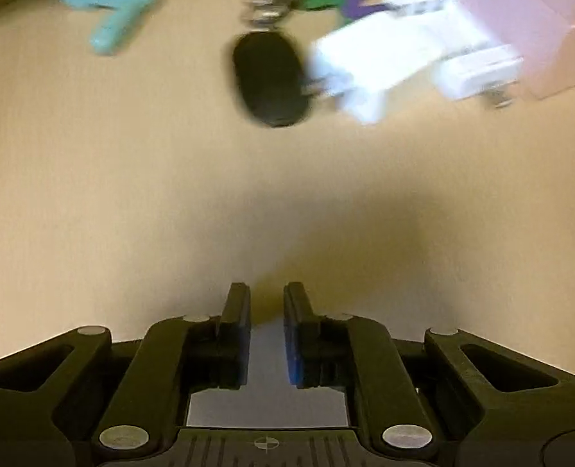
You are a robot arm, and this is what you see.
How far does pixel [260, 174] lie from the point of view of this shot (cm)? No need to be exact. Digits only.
20
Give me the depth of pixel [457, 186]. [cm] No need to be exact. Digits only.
20
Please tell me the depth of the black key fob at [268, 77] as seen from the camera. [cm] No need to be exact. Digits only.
21
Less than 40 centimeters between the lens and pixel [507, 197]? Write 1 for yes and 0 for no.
1
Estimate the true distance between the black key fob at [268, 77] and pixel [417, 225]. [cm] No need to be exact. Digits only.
9
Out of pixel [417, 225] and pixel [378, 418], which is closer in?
pixel [378, 418]
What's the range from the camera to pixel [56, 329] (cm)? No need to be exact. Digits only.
16
